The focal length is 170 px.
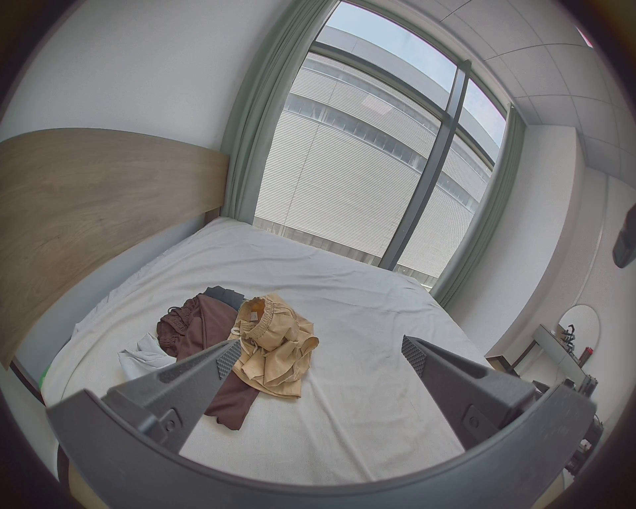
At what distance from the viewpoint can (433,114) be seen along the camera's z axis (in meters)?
1.149

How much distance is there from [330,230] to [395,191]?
28.21 inches

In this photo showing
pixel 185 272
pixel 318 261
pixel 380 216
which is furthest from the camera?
pixel 380 216

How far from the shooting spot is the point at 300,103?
1.082m

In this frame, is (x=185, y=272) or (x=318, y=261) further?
(x=318, y=261)

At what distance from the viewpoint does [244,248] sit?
0.947 meters

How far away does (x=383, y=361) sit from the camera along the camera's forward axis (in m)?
0.566

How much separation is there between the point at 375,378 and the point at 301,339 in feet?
0.977

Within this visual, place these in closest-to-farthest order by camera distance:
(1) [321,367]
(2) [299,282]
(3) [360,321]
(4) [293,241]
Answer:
(1) [321,367]
(3) [360,321]
(2) [299,282]
(4) [293,241]

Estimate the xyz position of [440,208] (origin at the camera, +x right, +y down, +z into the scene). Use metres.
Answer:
(1.201, -0.455, 1.434)

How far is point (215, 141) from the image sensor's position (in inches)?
36.11

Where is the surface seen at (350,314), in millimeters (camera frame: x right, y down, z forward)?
(155, 280, 770)

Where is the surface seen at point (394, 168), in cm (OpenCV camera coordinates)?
(68.6, -77.8, 136.0)

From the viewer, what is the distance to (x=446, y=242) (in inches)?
62.29

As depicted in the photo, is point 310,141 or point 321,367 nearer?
point 321,367

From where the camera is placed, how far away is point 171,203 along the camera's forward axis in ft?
2.039

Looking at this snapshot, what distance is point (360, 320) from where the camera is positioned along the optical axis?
75.6 cm

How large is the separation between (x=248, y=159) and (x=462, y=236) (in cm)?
223.4

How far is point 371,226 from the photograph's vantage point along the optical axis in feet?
5.146

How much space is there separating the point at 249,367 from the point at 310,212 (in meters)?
1.273

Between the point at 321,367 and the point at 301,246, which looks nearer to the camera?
the point at 321,367

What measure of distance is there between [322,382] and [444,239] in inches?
71.88

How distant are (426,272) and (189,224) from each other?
2.184 metres
